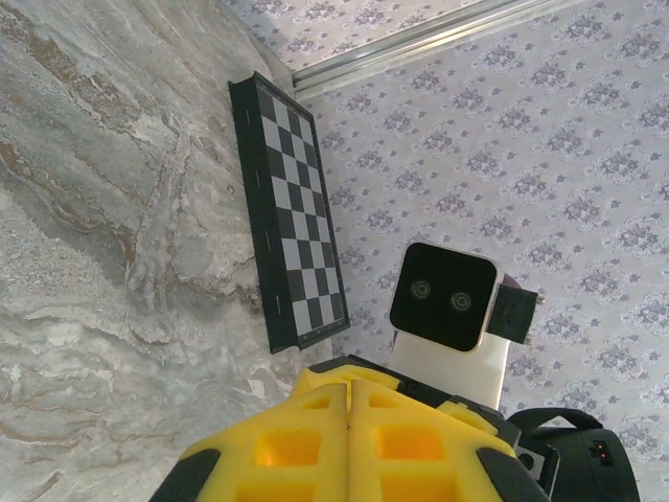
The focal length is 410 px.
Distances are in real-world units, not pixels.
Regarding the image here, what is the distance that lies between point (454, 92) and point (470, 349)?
0.66 m

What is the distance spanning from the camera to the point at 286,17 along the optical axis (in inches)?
25.65

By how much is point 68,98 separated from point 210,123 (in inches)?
7.13

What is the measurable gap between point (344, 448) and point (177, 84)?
46.1cm

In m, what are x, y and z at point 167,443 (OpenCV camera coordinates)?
(-0.141, 0.158, 0.334)

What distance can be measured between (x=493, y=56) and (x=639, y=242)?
382mm

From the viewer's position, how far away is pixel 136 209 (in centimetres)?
35.2

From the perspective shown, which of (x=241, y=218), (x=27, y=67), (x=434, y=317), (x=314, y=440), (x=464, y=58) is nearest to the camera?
(x=314, y=440)

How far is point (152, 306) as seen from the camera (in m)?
0.35

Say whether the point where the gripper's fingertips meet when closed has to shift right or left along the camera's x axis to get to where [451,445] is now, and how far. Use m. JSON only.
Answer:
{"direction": "right", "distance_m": 0.017}

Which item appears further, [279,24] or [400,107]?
[400,107]

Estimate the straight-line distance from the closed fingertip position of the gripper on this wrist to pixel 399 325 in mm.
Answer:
95

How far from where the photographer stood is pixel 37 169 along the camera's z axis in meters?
0.28

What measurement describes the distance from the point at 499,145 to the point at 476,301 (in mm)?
596

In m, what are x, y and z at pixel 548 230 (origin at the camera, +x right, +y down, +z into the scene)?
(0.335, -0.034, 0.655)

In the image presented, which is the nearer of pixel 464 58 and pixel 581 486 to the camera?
pixel 581 486

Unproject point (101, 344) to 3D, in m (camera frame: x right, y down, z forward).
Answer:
(-0.174, 0.068, 0.298)

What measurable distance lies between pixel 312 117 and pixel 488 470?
2.220 ft

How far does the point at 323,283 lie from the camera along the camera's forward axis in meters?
0.59

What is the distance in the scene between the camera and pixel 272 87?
1.835 feet

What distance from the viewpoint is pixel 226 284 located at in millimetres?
448

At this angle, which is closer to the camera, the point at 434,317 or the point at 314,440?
the point at 314,440

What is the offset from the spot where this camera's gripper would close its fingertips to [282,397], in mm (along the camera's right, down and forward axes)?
(-72, 147, 416)

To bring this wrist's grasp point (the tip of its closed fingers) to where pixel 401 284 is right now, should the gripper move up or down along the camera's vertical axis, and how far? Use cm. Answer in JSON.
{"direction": "up", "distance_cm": 2.0}

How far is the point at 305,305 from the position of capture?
52.7 centimetres

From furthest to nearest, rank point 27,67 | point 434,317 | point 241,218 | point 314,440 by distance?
1. point 241,218
2. point 27,67
3. point 434,317
4. point 314,440

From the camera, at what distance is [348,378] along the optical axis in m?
0.15
